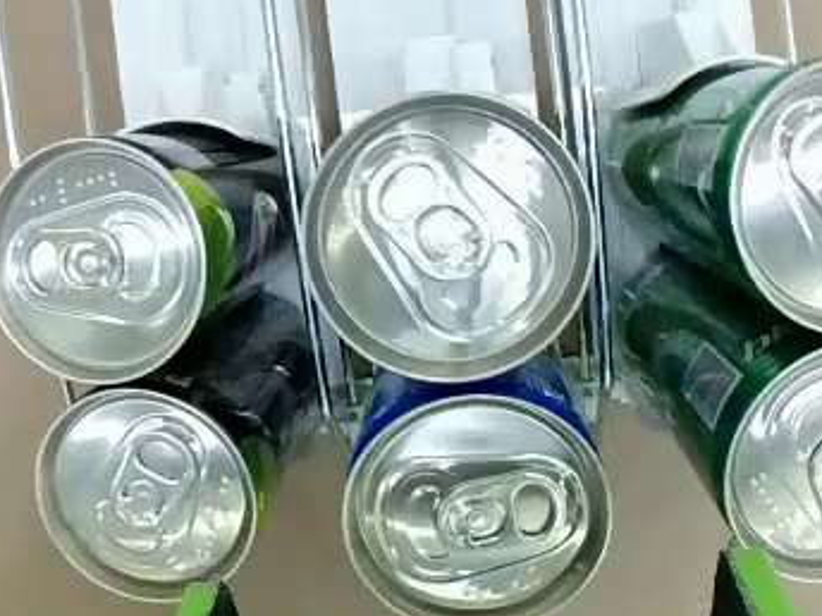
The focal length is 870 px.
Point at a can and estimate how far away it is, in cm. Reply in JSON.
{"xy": [450, 232], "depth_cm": 14.6}
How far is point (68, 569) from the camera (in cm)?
33.1
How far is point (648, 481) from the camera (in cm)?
30.9
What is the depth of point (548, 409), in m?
0.155
